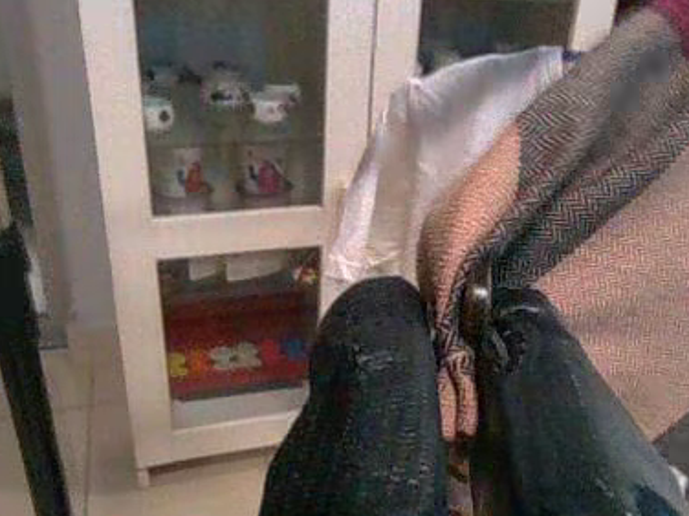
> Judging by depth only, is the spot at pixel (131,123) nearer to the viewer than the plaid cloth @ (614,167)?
no
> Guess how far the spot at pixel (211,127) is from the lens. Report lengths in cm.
Maybe 103.7 cm.
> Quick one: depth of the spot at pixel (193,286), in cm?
Close to 108.0 cm.
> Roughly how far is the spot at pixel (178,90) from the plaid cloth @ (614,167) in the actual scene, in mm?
That's roughly 961 mm.
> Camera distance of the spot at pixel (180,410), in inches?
46.7 in from the camera.
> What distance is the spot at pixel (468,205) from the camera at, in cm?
Approximately 9.4 cm.
